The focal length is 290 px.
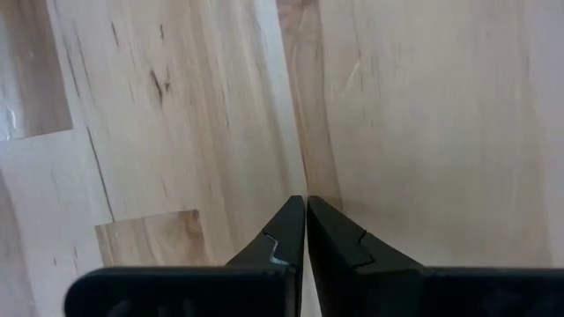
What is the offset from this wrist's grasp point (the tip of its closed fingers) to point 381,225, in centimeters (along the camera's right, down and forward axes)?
(2.9, 0.7, 0.4)

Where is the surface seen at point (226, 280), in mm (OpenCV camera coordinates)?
(-7, 15, 35)

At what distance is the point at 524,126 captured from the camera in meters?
0.109

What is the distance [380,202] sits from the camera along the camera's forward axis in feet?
0.370

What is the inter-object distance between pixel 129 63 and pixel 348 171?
0.317ft

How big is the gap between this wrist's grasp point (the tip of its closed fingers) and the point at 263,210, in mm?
19

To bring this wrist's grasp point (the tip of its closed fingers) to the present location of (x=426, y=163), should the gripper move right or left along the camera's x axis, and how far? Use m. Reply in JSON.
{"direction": "right", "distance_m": 0.046}

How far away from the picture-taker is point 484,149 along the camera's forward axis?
0.362 ft

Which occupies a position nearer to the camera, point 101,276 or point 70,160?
point 101,276

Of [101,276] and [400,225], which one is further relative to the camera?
[400,225]

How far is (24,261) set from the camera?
0.118 m

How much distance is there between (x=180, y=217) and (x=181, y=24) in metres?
0.077

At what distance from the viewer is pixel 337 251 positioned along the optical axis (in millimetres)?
68

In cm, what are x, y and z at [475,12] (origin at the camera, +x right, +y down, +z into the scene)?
(7.3, -5.7, 10.7)

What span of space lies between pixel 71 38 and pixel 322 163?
111 millimetres

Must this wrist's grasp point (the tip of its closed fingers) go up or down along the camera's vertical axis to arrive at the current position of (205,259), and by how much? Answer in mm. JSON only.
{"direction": "down", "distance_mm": 21}

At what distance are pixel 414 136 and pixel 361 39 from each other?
43mm

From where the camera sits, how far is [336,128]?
4.39 inches

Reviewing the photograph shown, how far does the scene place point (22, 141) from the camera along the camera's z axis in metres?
0.115

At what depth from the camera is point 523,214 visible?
11.1 centimetres

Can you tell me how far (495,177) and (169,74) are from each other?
0.441ft

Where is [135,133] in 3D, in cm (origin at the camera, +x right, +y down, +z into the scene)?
(-6.0, -1.1, 11.4)

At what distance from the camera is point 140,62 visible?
0.112 m

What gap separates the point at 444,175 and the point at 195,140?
0.326ft
